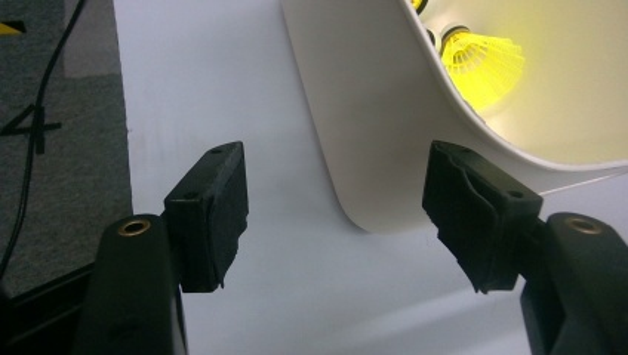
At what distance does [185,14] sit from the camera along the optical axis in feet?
0.88

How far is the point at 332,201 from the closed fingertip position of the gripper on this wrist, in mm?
121

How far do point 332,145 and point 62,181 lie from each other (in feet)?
2.83

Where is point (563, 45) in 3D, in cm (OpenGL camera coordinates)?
(17.8, 9.5, -22.8)

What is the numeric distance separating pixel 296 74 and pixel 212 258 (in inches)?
8.55

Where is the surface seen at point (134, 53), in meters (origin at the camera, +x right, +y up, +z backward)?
(-0.138, 0.095, -0.245)

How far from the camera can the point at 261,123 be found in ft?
0.80

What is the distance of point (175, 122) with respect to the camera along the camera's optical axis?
0.759ft

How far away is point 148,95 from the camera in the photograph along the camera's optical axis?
0.23 m

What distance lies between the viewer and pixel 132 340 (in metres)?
0.05

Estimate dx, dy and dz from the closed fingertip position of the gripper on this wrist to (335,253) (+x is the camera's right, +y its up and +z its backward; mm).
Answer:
(5, -50, -107)

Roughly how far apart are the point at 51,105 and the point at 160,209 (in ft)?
3.00

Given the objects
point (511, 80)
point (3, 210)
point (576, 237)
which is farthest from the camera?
point (3, 210)

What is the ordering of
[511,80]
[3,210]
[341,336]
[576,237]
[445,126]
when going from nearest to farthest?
[576,237]
[445,126]
[341,336]
[511,80]
[3,210]

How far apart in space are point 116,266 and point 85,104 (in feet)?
3.39

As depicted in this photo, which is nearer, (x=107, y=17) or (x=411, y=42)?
(x=411, y=42)

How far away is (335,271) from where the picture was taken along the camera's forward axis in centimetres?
21.4

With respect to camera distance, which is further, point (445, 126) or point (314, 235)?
point (314, 235)

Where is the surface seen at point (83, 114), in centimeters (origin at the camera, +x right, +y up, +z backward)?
(-62.6, 17.2, -86.6)

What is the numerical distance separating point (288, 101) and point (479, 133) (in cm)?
18.4

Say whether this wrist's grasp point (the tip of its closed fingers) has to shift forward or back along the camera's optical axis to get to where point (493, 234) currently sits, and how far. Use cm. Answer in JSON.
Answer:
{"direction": "back", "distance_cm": 3.6}

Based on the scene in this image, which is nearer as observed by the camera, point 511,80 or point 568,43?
point 568,43

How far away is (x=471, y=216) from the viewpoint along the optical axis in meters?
0.08

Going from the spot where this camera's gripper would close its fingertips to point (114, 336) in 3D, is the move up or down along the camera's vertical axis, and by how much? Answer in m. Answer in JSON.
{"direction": "down", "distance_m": 0.022}

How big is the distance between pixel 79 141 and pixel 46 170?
103 millimetres

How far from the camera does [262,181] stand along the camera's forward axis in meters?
0.23

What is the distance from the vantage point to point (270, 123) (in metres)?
0.24
